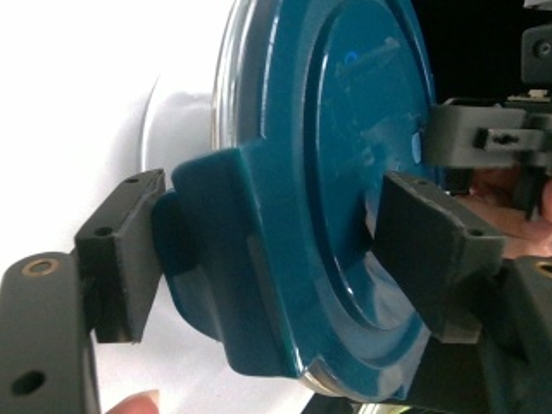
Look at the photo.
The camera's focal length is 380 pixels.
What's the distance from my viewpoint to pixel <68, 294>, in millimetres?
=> Maybe 61 mm.
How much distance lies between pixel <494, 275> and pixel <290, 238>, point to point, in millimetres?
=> Straight line: 40 mm.
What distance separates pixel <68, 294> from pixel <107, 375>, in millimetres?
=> ~71 mm
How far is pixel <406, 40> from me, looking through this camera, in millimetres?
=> Looks like 146 mm.
